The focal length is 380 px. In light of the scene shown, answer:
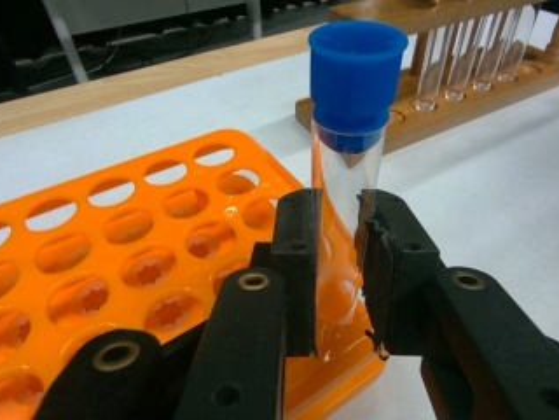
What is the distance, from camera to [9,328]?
11.6 centimetres

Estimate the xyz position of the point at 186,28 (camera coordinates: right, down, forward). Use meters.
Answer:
(-0.496, -0.967, 2.054)

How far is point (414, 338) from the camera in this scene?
7.9 cm

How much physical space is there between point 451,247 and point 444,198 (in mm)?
37

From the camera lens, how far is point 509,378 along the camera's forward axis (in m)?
0.047

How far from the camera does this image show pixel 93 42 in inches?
72.95

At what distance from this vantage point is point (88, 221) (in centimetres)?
14.5

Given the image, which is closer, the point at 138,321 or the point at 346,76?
the point at 346,76

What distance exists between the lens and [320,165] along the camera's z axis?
0.068m

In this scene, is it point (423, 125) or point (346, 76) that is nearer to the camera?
point (346, 76)

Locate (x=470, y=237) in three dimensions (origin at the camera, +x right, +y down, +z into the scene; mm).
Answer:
(102, 14, 195)

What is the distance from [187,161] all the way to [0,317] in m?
0.085

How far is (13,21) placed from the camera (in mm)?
1702

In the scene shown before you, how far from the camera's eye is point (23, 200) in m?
0.152

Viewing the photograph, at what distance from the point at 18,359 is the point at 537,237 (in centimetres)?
22.7

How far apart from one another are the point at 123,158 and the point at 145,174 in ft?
0.326

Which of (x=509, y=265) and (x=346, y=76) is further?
(x=509, y=265)

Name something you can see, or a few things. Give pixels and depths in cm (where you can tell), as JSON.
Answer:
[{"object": "clear test tube", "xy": [343, 210]}, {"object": "wooden rack", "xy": [462, 114], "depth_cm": 26.2}, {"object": "blue cap", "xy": [353, 83], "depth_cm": 5.3}, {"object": "orange rack", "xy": [107, 263], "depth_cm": 13.0}]
